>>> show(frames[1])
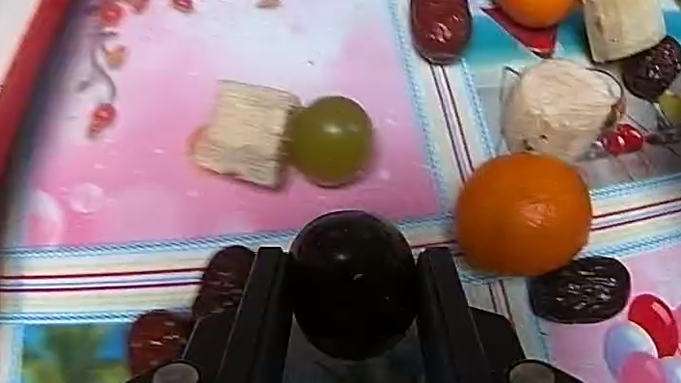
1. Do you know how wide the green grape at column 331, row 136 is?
Something like 2.5 centimetres.
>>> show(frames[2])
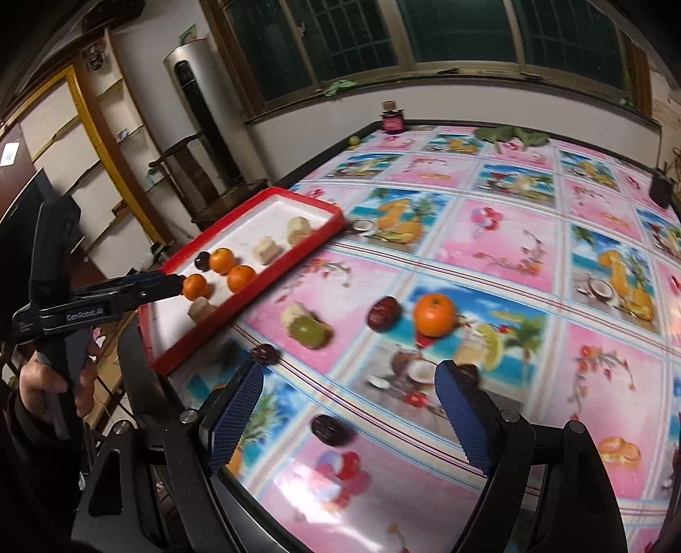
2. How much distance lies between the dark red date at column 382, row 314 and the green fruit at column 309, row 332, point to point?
It comes to 6.1 centimetres.
